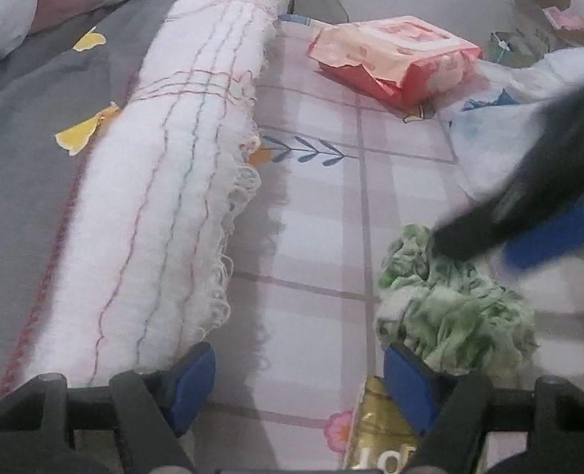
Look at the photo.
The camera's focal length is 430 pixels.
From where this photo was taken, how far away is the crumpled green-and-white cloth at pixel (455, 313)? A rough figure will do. Approximately 176 millimeters.
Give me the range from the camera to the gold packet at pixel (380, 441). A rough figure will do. Approximately 141 millimeters.
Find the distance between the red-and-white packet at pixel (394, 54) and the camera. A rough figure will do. Approximately 361 millimeters.
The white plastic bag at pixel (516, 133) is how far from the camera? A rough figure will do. Approximately 280 millimeters.
